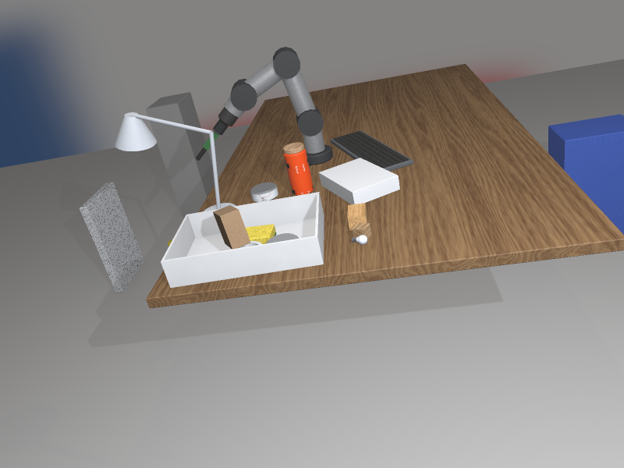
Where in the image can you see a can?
(264, 192)

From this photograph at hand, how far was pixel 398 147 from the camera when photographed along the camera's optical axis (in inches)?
73.40

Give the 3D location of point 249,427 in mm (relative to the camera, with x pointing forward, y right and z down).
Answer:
(2031, -236, 735)

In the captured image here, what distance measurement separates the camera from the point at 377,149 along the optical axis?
1841 millimetres

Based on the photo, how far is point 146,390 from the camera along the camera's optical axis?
2336 mm

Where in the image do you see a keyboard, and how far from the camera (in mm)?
[371,150], 1832 mm

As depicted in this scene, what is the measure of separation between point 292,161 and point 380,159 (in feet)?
1.06

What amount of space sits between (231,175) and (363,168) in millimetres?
552

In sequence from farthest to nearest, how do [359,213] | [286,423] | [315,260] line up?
[286,423] → [359,213] → [315,260]

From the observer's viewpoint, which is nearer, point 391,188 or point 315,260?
point 315,260

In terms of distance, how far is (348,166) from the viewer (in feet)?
5.46

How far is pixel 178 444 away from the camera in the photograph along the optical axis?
2.02 m

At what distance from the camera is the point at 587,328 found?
214.2 cm

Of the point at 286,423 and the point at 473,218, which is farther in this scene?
the point at 286,423

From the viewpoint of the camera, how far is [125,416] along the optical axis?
2218 mm

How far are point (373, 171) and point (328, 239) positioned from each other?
33.0 centimetres

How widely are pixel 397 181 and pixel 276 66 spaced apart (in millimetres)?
558

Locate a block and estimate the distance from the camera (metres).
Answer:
(356, 214), 1.365 metres

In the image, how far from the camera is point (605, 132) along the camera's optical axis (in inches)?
94.80

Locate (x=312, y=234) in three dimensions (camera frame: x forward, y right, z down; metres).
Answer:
(1.399, 0.001, 0.001)
